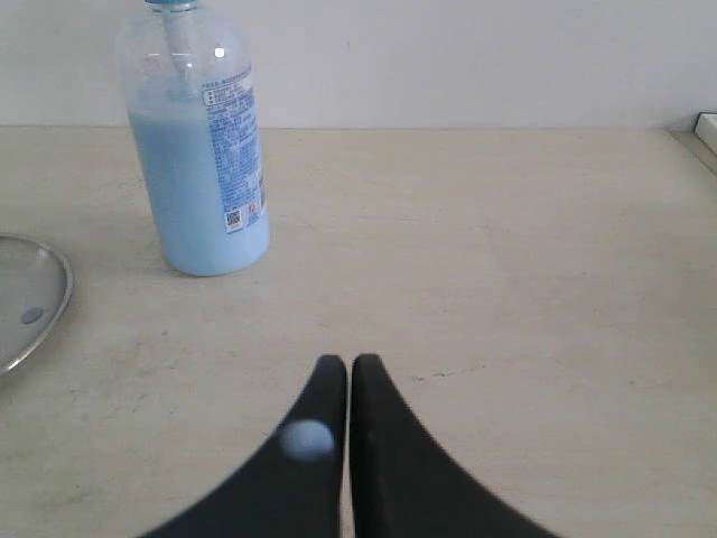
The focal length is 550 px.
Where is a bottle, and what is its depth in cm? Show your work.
Pixel: (185, 64)
Edge pixels: (137, 146), (256, 123)
Apparent span = √((256 − 137)² + (146 − 123)²) = 121 px
Physical span ≈ 8.0 cm
Distance = focal length × physical span / apparent span = 550 × 8.0 / 121 = 36.4 cm
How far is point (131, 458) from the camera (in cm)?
29.9
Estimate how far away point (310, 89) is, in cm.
62.8
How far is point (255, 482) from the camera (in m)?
0.070
